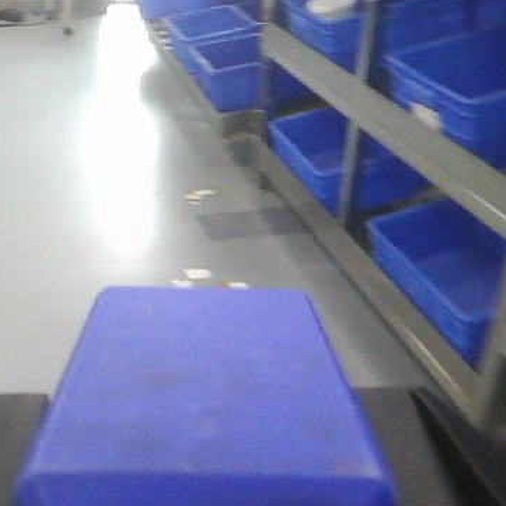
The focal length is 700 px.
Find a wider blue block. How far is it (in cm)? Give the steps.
Position in the image: (207, 472)
Edges: (33, 449), (378, 449)
Size in the image = 378 − 33 = 345 px
Real size ≈ 4.1 cm
Distance from the camera = focal length × real size ÷ size in the image = 700 × 4.1 ÷ 345 = 8.3 cm
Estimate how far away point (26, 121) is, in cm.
292.0
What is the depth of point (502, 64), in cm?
147.9
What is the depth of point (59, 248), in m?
2.07
